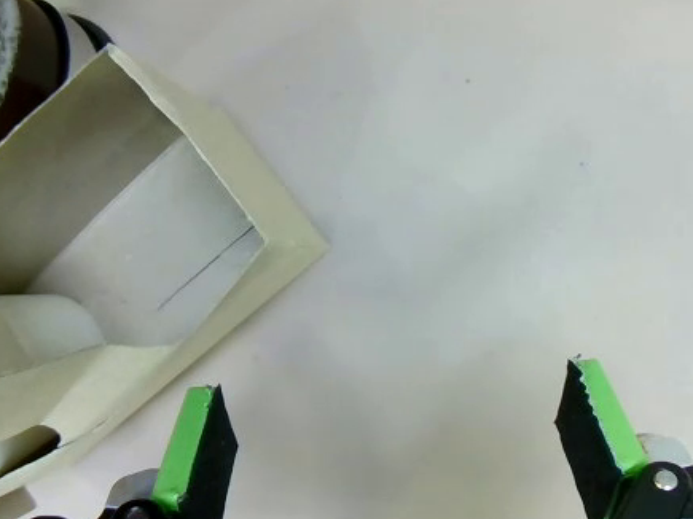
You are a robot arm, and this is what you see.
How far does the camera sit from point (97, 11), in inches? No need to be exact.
11 inches

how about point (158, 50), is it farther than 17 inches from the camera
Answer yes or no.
no

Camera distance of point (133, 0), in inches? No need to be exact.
10 inches

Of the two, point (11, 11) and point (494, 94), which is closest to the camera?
point (11, 11)

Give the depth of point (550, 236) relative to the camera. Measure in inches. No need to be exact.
9 inches

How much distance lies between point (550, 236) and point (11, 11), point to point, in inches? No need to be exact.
9 inches

